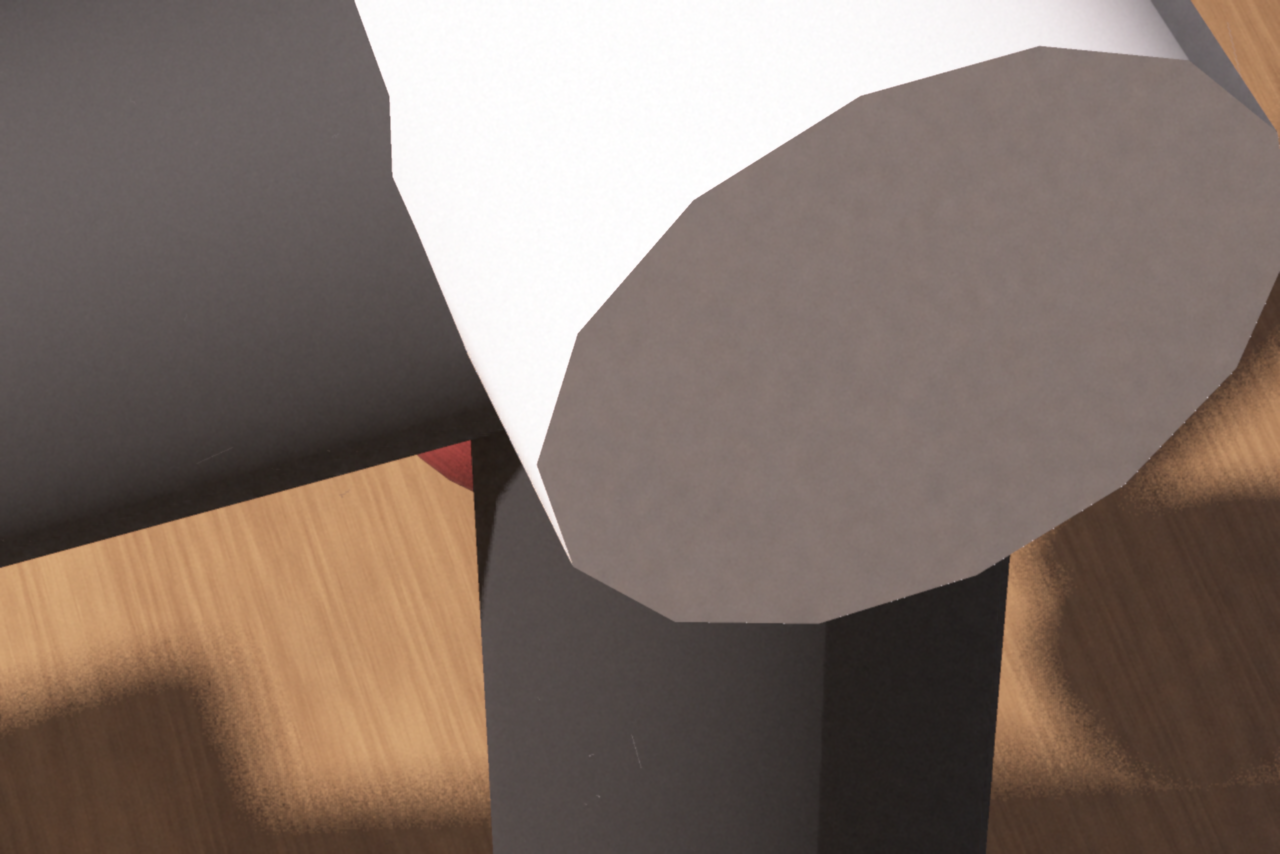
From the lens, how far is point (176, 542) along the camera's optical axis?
114.6cm

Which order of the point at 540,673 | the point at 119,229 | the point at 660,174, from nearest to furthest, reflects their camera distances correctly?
the point at 660,174, the point at 119,229, the point at 540,673

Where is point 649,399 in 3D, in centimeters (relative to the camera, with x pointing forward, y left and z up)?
(54.7, -0.1, 0.3)

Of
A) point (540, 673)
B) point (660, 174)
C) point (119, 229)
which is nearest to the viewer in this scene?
point (660, 174)

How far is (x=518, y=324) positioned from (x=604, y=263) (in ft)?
0.063

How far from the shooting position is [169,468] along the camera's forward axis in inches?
24.29

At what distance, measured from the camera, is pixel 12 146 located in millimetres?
605

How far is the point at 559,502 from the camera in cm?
55.5

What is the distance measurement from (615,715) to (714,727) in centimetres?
1.4

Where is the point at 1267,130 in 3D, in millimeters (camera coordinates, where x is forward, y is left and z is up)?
(554, -71, 34)

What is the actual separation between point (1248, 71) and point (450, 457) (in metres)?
0.433

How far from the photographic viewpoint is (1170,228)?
56.1cm

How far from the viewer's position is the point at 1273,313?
1.196m

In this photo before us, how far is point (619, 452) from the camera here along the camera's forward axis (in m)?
0.552

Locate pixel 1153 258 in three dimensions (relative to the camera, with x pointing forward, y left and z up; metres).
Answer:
(0.564, -0.059, 0.019)

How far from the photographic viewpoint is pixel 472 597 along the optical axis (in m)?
1.137

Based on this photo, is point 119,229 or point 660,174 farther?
point 119,229

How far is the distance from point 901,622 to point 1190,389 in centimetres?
6.1

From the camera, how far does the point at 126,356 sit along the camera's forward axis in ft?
1.975

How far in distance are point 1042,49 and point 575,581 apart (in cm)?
12.5

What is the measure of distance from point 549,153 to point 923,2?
0.148 feet

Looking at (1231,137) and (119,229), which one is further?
(119,229)
